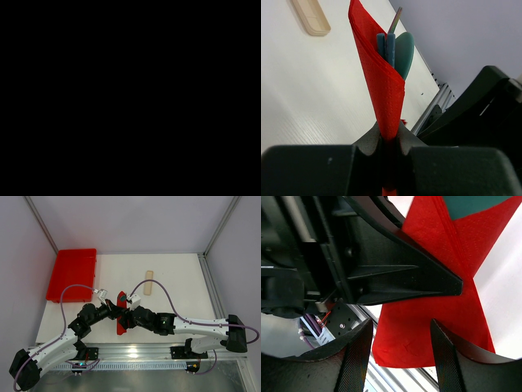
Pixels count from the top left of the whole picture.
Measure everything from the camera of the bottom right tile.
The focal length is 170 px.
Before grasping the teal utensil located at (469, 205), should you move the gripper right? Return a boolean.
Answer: True
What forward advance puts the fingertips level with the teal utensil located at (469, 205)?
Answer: 0.5 in ahead.
